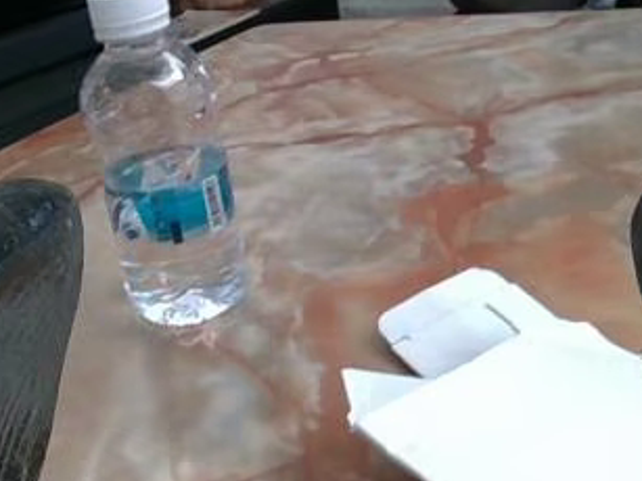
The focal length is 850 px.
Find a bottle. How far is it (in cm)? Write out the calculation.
Location: (147, 93)
Edges: (104, 167), (216, 139)
Size in pixels = √((216 - 104)² + (167 - 139)²) = 115 px
Real size ≈ 4.4 cm
Depth = focal length · real size / size in pixels = 850 · 4.4 / 115 = 32.5 cm
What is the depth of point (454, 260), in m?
0.36
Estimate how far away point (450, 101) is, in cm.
55.4
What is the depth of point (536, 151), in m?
0.45
